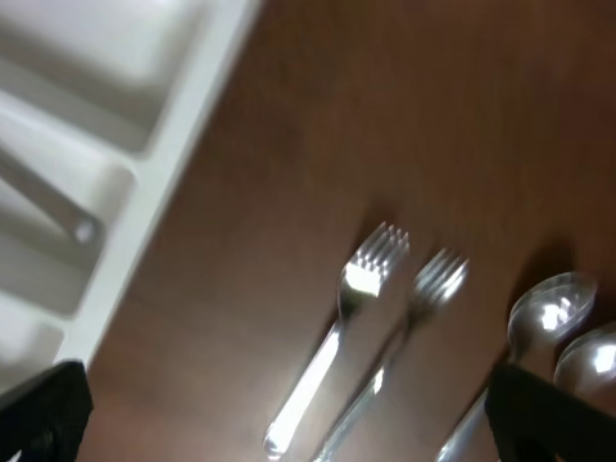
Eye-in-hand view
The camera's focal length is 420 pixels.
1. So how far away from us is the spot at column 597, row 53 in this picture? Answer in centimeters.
27.7 cm.
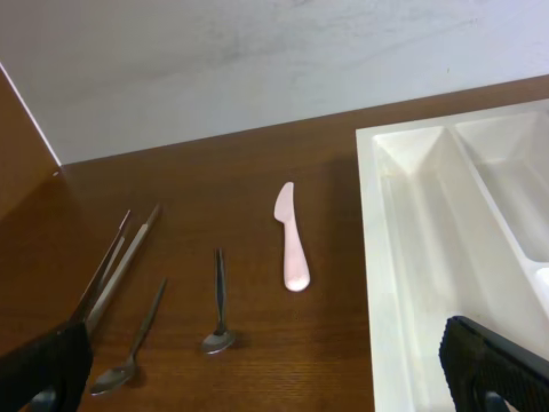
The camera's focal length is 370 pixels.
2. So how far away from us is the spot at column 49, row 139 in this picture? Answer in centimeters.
67.8 cm.
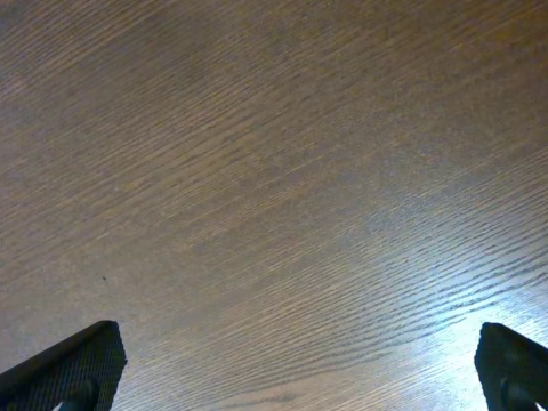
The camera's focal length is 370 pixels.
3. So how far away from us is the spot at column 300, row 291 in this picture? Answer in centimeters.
25.3 cm.
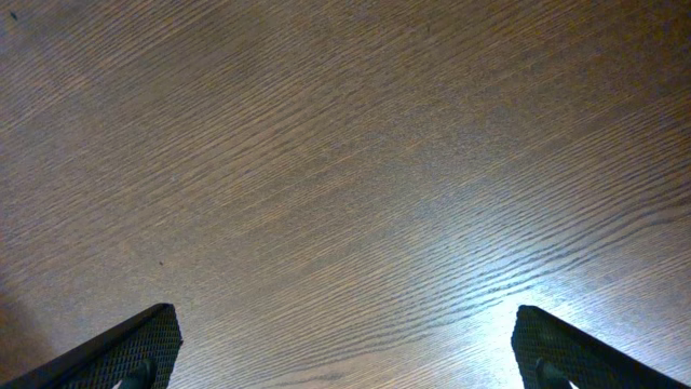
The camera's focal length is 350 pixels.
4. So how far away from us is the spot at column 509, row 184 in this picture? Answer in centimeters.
23.8 cm.
